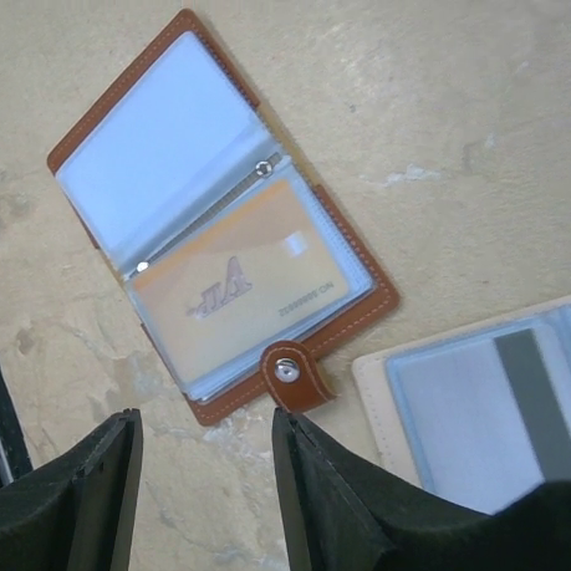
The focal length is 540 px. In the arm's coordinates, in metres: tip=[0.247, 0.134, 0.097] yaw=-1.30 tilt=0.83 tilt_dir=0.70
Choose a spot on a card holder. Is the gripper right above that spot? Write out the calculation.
Card holder: pixel (246, 270)
Spot straight below the gripper: (280, 362)
Offset right in the picture ≈ -0.020 m
Offset up in the picture ≈ 0.036 m
Picture right, in the arm's axes = (cos(yaw), sin(yaw)) = (cos(-1.30), sin(-1.30)) = (0.267, -0.964)
Picture up, in the arm's axes = (-sin(yaw), cos(yaw)) = (0.964, 0.267)
Move = offset right × picture right + offset up × picture up = -0.020 × (0.267, -0.964) + 0.036 × (0.964, 0.267) = (0.029, 0.029) m
Goal = tip + move = (0.247, 0.134) + (0.029, 0.029) = (0.276, 0.163) m
Distance to move = √(0.029² + 0.029²) = 0.041 m
Lined up (within 0.02 m)? 0.041 ≥ 0.02, so no
